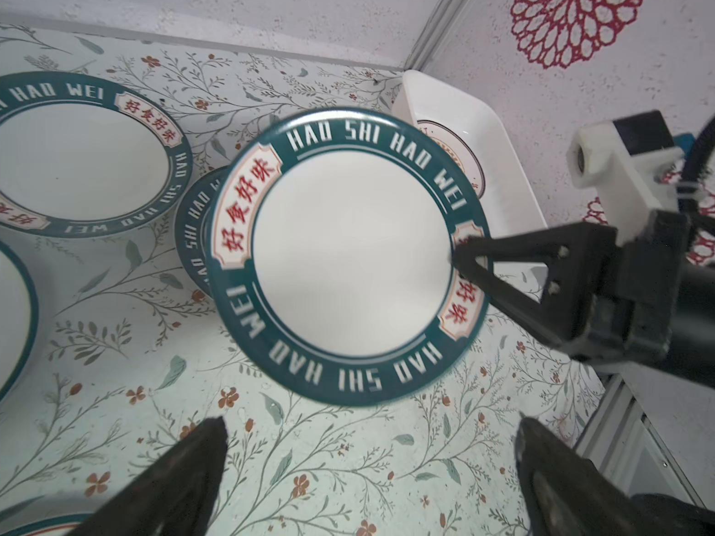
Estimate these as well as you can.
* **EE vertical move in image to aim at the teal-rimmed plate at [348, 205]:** up
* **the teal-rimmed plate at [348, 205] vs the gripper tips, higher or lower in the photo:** higher
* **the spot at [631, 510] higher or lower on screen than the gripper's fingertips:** lower
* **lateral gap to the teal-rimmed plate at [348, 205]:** 0.017 meters to the left
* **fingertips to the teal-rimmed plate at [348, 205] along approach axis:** 0.132 meters
